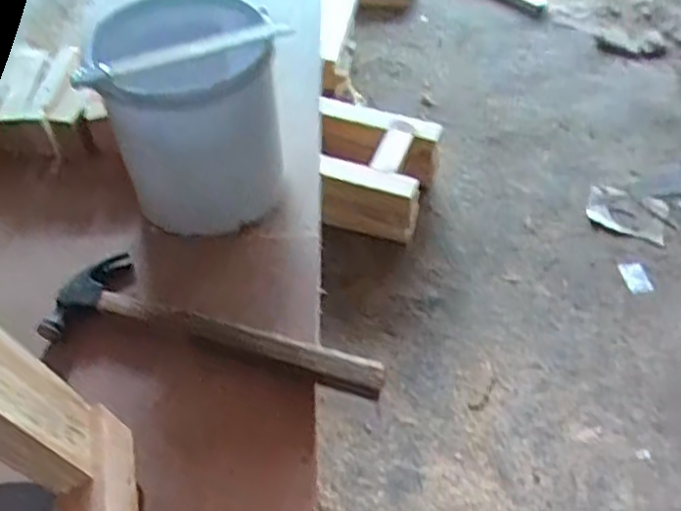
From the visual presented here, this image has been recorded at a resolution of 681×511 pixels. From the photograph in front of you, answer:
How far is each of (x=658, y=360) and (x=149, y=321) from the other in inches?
48.07

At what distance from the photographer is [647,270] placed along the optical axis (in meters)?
1.629

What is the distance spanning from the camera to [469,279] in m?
1.582

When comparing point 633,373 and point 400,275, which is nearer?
point 633,373

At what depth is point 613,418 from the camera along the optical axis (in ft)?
4.532

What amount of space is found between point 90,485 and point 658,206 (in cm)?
164.3

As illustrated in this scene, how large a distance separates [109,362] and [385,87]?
167.3 centimetres

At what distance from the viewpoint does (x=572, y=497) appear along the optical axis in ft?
4.205

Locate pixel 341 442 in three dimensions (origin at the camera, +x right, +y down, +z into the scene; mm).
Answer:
(3, 381, 1370)

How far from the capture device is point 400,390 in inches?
56.45

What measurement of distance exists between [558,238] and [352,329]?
584mm

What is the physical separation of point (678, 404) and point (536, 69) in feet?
3.556

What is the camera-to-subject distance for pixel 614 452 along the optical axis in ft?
4.364

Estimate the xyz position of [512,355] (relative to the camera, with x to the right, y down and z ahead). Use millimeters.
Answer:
(376, 219, 1478)

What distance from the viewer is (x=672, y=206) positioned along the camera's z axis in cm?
174.8

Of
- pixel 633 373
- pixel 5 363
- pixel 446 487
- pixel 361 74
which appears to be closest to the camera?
pixel 5 363

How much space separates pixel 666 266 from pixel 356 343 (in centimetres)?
79.8

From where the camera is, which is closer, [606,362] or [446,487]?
[446,487]

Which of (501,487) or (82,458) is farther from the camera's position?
(501,487)

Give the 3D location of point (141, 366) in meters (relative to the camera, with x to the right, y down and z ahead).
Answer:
(-0.181, 0.101, 0.606)

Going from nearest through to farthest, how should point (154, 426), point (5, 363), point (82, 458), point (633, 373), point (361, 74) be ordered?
point (5, 363)
point (82, 458)
point (154, 426)
point (633, 373)
point (361, 74)

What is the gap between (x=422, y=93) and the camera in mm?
2004

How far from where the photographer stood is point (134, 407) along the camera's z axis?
58.8 centimetres
